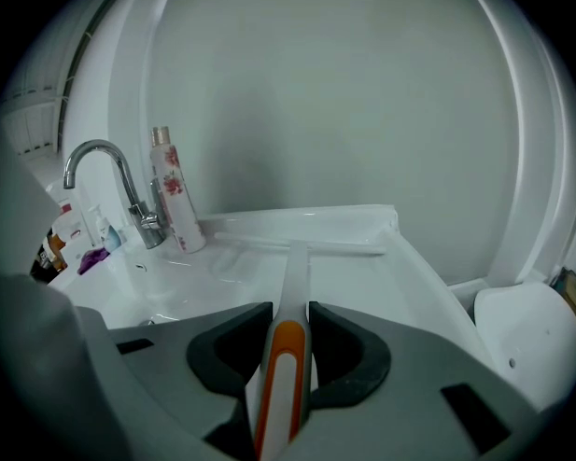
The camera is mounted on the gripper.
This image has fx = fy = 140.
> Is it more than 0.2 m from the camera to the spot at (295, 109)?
Yes
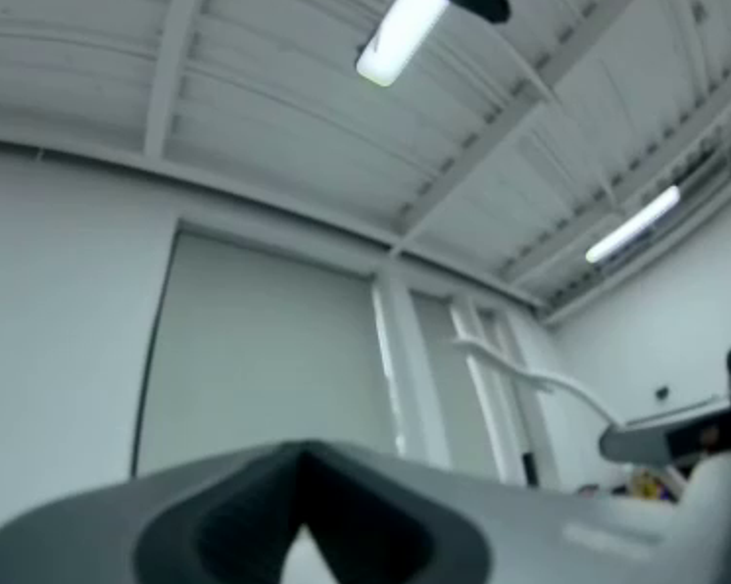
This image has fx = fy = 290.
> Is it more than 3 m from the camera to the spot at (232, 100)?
No
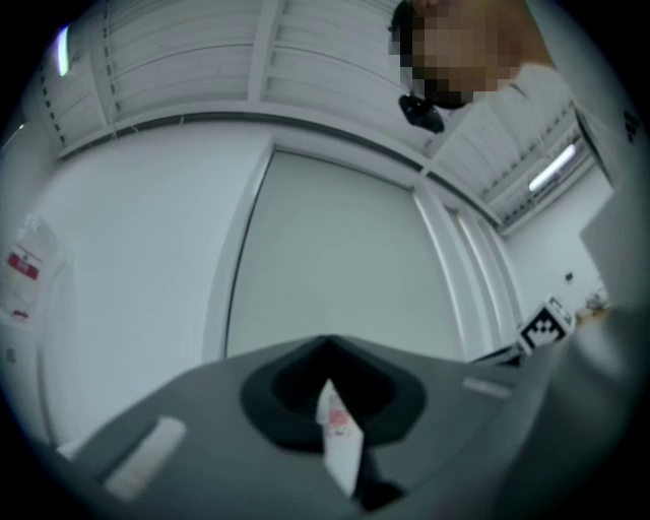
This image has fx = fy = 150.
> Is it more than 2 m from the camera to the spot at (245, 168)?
No
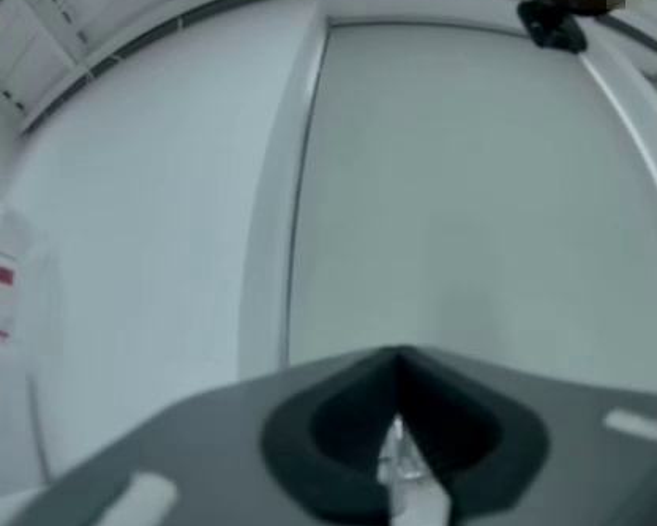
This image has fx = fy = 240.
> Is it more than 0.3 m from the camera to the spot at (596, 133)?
Yes
